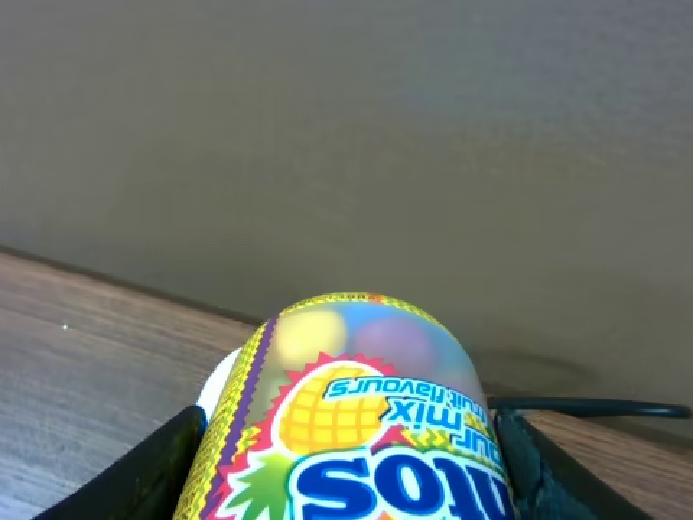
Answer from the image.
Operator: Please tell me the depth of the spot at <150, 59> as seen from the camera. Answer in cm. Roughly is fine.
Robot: 19 centimetres
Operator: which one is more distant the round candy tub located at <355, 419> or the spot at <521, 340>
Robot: The spot at <521, 340>
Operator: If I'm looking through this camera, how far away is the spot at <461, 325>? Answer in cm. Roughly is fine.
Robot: 23 centimetres
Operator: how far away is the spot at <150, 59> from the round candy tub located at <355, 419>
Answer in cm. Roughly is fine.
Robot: 17 centimetres
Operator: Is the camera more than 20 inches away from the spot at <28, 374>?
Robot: No
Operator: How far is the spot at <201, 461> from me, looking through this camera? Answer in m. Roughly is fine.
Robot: 0.07 metres
